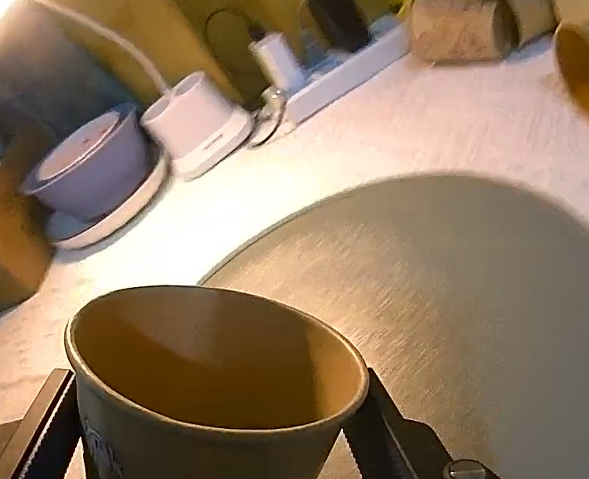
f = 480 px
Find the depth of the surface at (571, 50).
28.4 centimetres
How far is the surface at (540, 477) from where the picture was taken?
16.2 centimetres
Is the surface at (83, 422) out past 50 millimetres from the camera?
yes
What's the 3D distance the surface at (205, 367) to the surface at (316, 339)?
3.4 centimetres
